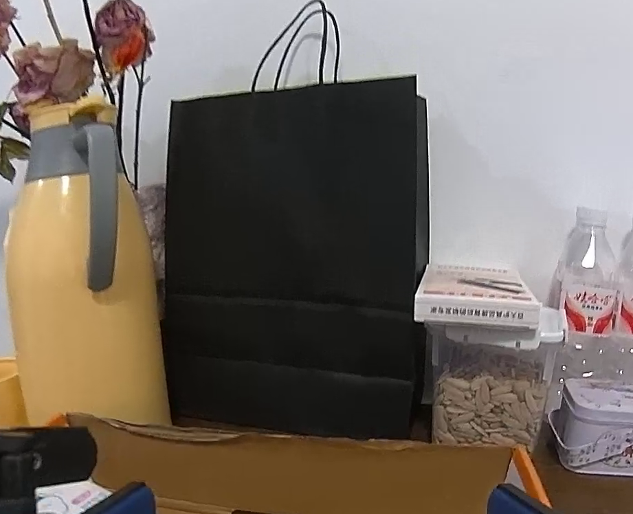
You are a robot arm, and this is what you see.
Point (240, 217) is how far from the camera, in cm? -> 48.2 cm.
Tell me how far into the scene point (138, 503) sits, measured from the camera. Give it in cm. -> 10.8 cm.
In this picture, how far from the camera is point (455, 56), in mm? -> 504 mm.
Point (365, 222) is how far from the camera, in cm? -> 43.6 cm.
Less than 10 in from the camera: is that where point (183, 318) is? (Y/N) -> N.
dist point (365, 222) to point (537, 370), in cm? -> 19.1 cm.
